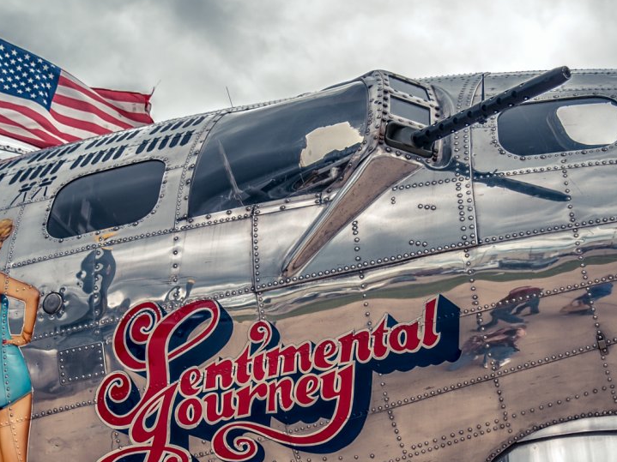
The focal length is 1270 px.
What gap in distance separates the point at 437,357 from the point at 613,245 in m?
1.01

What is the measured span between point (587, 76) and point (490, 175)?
1.05 meters

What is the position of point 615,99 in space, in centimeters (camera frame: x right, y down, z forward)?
(165, -71, 690)

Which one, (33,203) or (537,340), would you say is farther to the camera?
(33,203)

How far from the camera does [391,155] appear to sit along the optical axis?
6609 millimetres

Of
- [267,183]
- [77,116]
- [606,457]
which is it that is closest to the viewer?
[606,457]

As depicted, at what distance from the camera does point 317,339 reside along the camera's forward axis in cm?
646

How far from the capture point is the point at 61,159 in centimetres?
816

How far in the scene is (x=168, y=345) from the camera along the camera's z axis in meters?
6.73

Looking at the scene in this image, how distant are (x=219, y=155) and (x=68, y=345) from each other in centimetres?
140

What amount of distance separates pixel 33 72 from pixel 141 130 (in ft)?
15.6

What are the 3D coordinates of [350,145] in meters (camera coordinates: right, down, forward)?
(0.23, -0.47, 6.99)

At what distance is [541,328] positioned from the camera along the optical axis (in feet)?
20.3

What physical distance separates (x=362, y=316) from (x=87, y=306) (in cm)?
160

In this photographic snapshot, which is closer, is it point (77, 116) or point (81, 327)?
point (81, 327)

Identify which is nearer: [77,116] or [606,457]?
[606,457]

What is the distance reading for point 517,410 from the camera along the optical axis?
20.3 feet

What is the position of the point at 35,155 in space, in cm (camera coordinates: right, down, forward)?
(-181, -50, 853)

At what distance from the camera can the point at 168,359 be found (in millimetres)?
6709

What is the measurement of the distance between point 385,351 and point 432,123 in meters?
1.27

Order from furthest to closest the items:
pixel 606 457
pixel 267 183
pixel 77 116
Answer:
pixel 77 116 > pixel 267 183 > pixel 606 457

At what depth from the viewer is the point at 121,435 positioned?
22.0ft

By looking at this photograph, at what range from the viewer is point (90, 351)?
6882mm
